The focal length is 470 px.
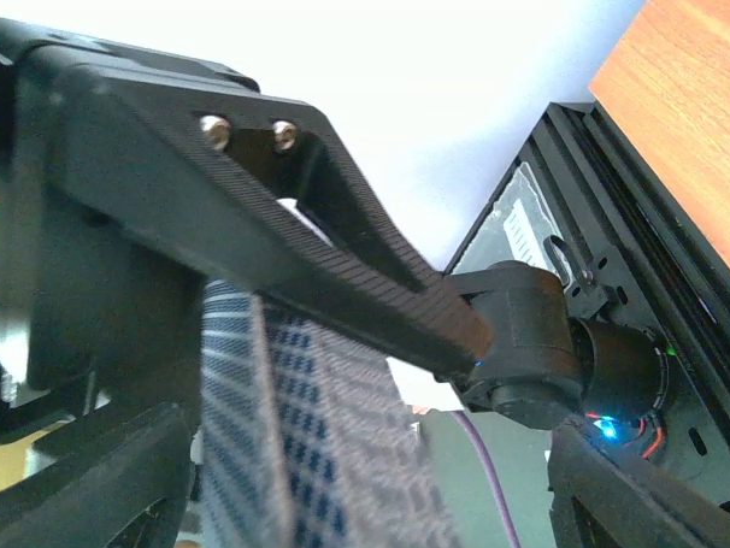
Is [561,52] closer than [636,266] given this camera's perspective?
No

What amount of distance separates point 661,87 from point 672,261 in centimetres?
13.1

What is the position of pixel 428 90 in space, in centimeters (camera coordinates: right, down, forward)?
(6.6, -18.9, 48.5)

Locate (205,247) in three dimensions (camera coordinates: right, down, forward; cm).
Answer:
(-2.6, -0.4, 7.8)

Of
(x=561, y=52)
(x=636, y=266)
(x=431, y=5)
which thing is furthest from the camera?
(x=561, y=52)

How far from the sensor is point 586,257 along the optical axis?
1.300 feet

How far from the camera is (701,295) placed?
0.987 feet

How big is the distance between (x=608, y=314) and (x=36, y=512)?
14.64 inches

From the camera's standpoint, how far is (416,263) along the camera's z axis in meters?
0.097

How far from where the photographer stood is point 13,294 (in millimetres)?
93

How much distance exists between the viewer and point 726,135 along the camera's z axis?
11.32 inches

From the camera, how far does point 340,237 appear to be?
108 mm

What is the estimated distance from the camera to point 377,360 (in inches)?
3.07

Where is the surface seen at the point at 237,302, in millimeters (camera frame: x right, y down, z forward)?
(-23, 5, 85)

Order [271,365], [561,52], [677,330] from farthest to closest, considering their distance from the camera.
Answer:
1. [561,52]
2. [677,330]
3. [271,365]

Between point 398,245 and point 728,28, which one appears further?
point 728,28

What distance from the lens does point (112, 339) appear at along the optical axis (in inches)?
4.38

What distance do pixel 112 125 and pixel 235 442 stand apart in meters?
0.051

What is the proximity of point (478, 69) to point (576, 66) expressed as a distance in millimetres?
98

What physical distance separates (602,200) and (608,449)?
0.366 meters

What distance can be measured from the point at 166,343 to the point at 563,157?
1.417ft

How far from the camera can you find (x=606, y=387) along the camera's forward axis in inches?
11.01

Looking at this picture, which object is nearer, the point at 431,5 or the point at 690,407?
the point at 690,407
